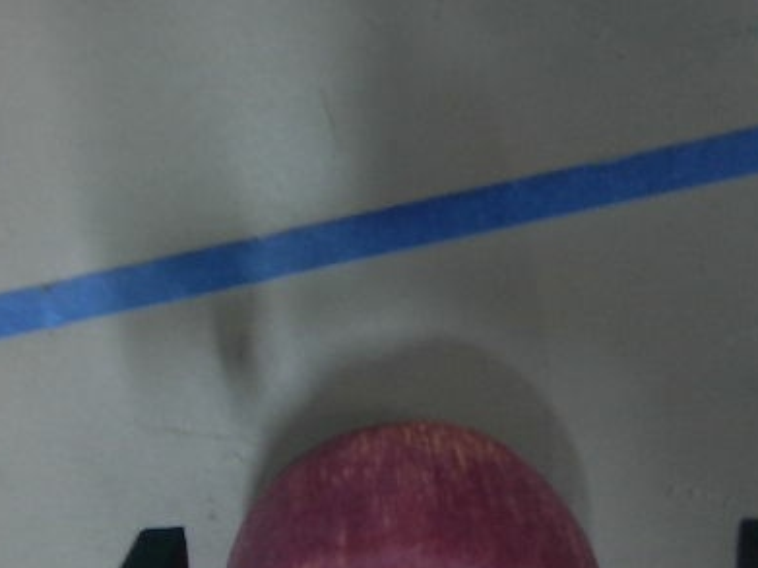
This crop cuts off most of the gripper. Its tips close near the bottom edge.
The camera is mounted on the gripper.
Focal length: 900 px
1. Could you estimate how far the maroon apple is from the fingertips of the gripper?
A: 1.8 centimetres B: 3.1 centimetres C: 5.4 centimetres
A
